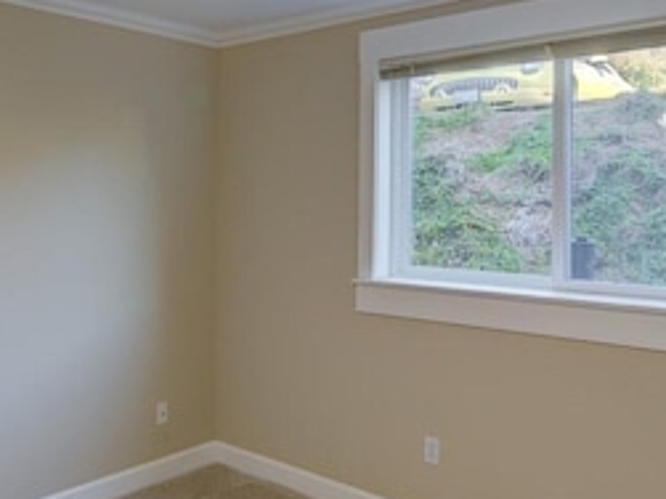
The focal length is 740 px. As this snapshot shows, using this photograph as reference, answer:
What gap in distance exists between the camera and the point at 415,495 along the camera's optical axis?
3.38m

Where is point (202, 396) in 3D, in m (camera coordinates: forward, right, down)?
(3.97, -0.72, 0.78)

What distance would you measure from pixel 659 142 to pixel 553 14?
1.94 feet

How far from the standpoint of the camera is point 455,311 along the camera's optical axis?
3233 mm

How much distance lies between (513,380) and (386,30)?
155 centimetres

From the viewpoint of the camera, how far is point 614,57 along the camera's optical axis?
2.97 m

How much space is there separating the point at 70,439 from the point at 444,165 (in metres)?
2.07

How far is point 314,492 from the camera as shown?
3.66 m

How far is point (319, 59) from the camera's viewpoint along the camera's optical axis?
3.55 m

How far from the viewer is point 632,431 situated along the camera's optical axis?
9.51 feet

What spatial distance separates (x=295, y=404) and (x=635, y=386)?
151 centimetres

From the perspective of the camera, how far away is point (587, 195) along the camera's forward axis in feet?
10.1

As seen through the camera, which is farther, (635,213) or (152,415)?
(152,415)

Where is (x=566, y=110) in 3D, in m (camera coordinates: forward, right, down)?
(3.06, 0.86, -0.55)

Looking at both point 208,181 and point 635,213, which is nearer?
point 635,213

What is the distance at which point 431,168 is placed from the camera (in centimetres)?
345

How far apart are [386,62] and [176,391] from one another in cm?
193

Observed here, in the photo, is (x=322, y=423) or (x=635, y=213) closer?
(x=635, y=213)

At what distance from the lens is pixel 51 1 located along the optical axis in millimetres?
2993

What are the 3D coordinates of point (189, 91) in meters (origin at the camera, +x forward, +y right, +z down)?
(3.76, -0.76, -0.83)

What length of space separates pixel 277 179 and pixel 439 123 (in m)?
0.83
